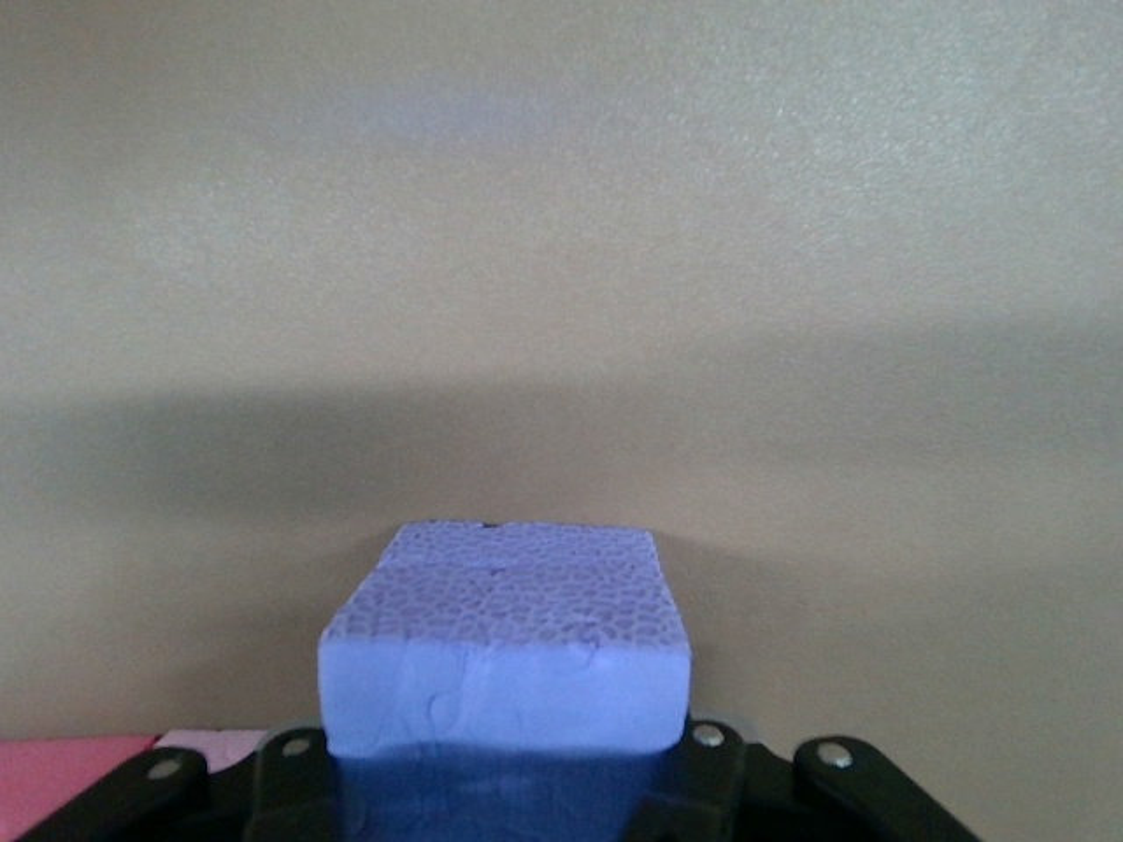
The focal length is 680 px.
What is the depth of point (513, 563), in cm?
13.0
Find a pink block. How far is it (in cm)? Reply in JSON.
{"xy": [44, 772], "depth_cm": 17.1}
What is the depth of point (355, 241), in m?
0.15
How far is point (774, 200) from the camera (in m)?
0.14
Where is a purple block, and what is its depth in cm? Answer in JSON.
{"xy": [516, 635], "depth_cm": 10.2}
